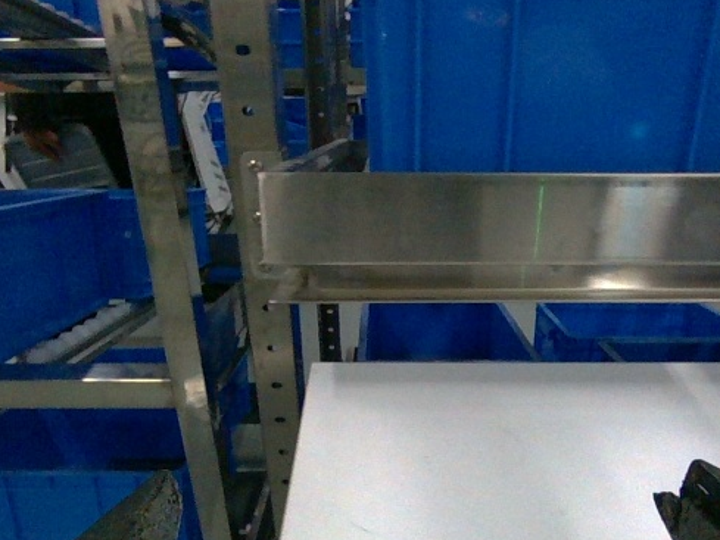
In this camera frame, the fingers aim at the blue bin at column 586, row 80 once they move up.
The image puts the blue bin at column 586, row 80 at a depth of 0.42 m.
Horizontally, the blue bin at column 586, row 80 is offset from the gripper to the right.
